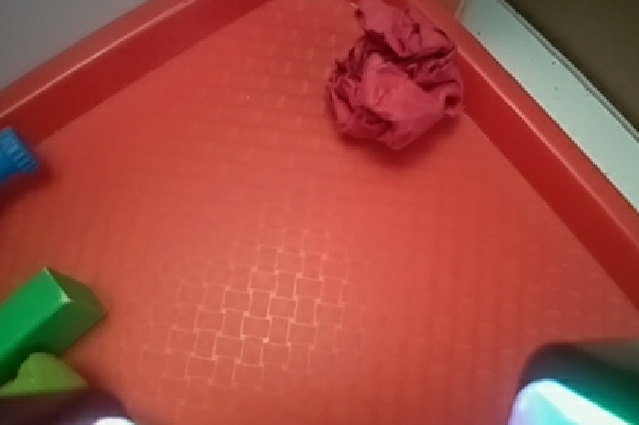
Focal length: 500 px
1. For my lab report, what is the width of the red paper?
1.9 inches
